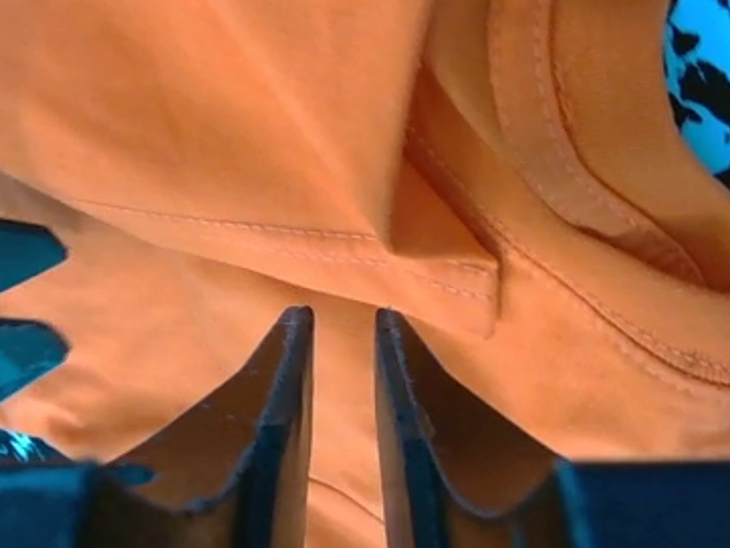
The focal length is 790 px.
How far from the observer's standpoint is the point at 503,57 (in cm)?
13.2

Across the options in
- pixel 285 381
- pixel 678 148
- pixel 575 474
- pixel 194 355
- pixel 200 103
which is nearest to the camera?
pixel 575 474

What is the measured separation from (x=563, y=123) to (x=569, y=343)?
57mm

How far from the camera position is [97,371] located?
294mm

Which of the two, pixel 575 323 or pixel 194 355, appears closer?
pixel 575 323

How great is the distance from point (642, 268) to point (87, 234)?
0.176 meters

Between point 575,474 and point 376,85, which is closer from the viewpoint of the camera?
point 575,474

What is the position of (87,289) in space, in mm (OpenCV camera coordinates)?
(-95, 5, 269)

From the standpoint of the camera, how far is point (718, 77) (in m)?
0.132

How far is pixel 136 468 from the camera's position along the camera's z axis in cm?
7.6

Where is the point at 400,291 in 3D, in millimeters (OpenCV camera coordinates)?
(8, 4, 185)

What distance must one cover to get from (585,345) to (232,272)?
95 mm

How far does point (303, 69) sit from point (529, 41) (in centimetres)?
4.2

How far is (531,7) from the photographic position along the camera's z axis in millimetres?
128

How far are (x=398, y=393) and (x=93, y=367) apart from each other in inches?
8.68

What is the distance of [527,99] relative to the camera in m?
0.132

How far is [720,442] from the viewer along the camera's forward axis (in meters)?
0.161

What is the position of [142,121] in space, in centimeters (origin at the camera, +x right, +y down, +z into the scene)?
(-5.3, -3.6, 18.5)

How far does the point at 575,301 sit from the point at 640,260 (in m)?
0.020

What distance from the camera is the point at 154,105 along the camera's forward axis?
0.183 meters

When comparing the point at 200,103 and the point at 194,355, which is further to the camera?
the point at 194,355

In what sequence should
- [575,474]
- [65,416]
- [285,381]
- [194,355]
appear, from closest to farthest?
1. [575,474]
2. [285,381]
3. [194,355]
4. [65,416]

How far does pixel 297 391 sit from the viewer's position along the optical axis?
0.104 meters
